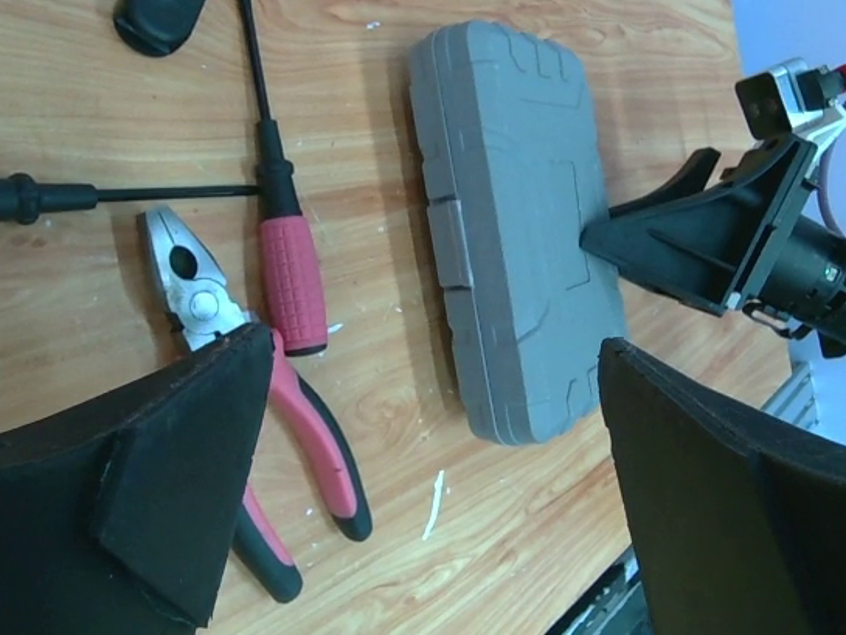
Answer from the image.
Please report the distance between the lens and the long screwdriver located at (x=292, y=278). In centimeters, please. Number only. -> 23.7
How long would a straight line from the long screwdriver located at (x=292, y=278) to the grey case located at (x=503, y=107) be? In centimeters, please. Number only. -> 12.8
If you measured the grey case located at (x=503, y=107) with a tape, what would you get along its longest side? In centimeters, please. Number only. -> 19.7
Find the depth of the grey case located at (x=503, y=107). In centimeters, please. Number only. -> 28.5
